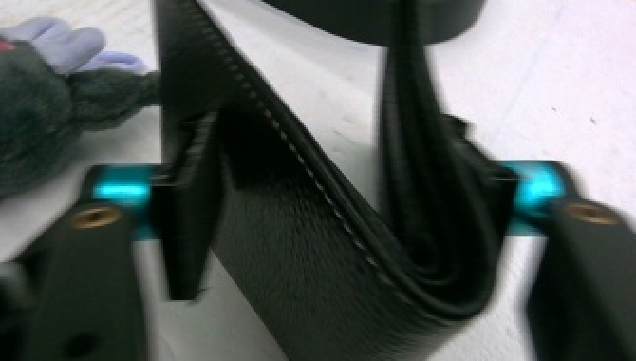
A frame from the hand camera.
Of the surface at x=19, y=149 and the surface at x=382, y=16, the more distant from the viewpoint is the surface at x=382, y=16.
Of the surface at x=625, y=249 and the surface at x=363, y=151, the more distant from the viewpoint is the surface at x=363, y=151.
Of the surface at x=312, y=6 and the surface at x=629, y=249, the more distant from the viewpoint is the surface at x=312, y=6.
